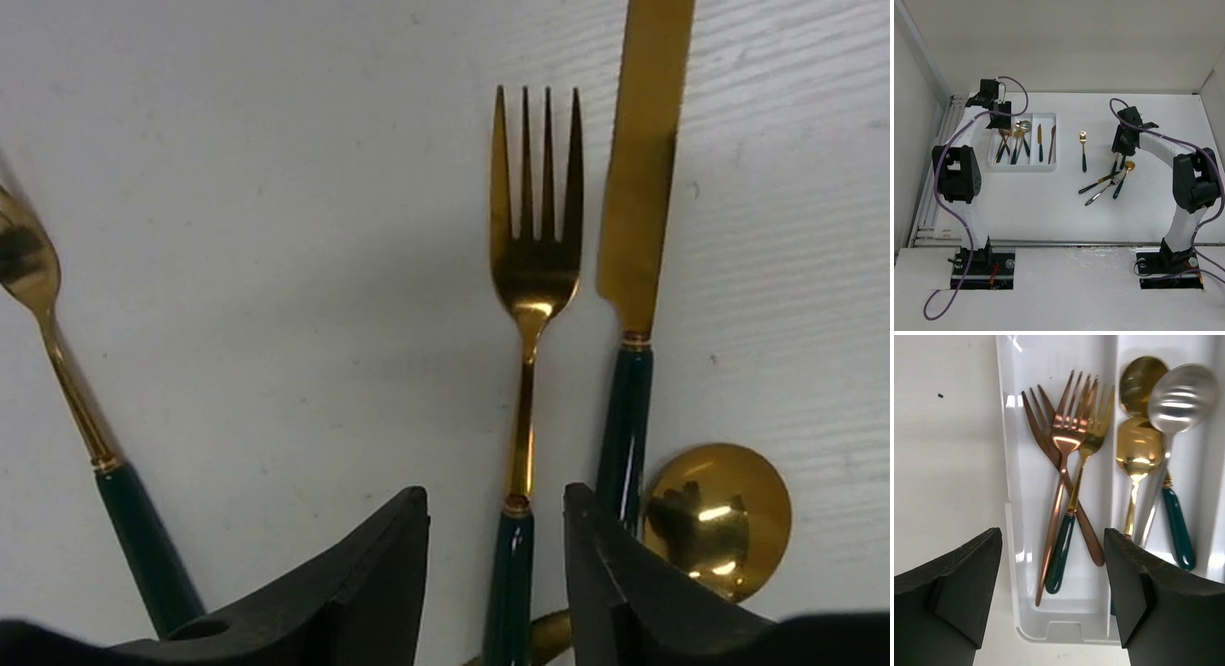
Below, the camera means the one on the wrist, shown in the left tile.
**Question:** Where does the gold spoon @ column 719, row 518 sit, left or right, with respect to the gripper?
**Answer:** right

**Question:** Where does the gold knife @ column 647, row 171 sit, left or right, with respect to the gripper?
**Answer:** right

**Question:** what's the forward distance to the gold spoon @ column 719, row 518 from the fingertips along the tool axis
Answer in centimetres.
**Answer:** 1.6 cm

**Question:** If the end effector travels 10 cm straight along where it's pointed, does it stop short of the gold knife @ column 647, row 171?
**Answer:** nope

